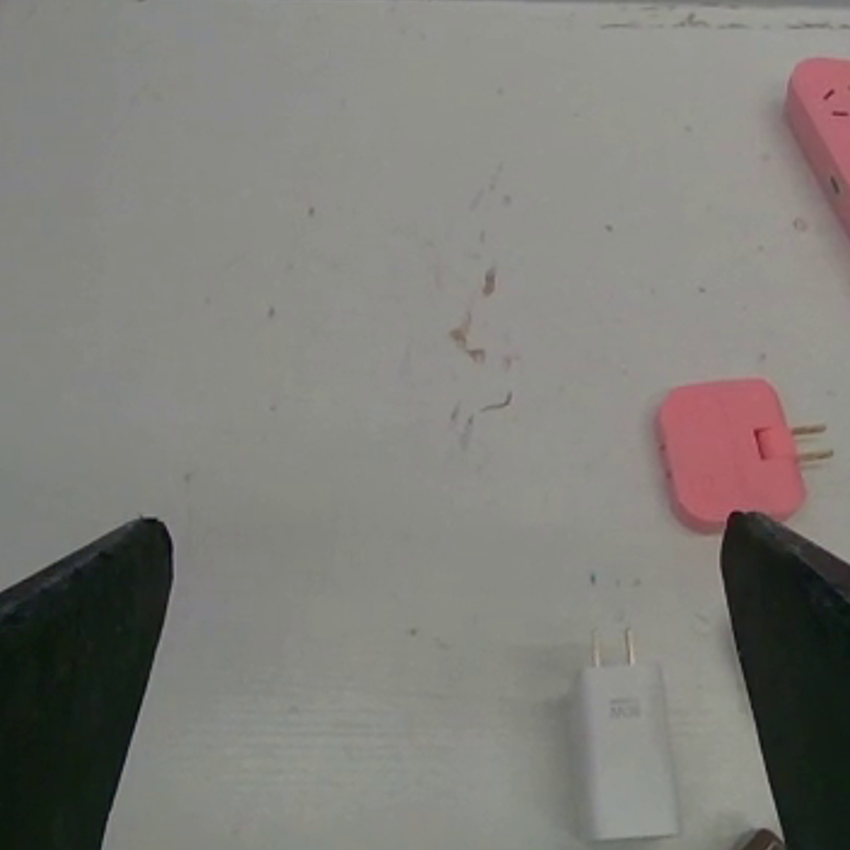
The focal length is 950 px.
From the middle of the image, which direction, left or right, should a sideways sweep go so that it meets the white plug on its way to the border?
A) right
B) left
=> A
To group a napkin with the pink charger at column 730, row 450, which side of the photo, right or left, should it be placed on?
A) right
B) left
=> A
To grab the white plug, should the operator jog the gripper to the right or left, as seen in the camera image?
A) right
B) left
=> A
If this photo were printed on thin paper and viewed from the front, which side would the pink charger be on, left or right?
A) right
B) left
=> A
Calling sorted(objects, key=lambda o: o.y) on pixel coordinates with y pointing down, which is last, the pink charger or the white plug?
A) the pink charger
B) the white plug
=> B
